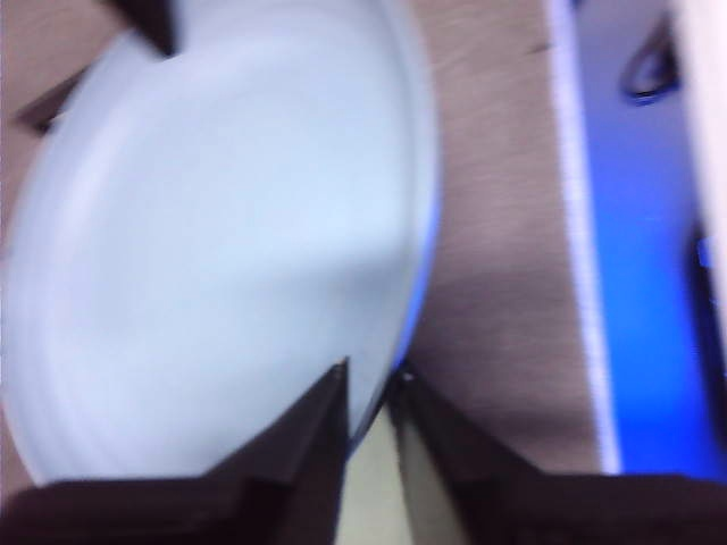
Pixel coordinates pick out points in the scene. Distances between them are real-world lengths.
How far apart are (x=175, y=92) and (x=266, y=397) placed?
13.3 centimetres

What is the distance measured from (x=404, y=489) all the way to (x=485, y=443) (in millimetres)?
198

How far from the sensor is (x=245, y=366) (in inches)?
6.79

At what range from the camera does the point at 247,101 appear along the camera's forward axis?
0.639ft

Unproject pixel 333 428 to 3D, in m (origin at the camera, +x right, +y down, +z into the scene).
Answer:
(-0.008, 0.031, 0.102)

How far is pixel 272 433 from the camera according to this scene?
9.3 centimetres

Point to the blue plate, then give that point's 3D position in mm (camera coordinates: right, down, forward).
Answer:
[217, 251], at (-57, -8, 190)

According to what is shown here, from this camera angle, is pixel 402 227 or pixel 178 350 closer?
pixel 402 227

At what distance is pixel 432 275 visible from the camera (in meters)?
0.277

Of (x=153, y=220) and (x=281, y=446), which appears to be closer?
(x=281, y=446)

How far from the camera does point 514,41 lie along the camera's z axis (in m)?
0.271

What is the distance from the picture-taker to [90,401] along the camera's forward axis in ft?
0.678

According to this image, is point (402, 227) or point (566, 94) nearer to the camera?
point (402, 227)

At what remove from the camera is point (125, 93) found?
223 mm

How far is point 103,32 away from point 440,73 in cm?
39.2

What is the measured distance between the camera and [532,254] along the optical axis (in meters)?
0.250

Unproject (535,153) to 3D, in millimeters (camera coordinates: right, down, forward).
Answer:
(81, -59, 256)

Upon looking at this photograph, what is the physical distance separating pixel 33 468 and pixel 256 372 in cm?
10.5
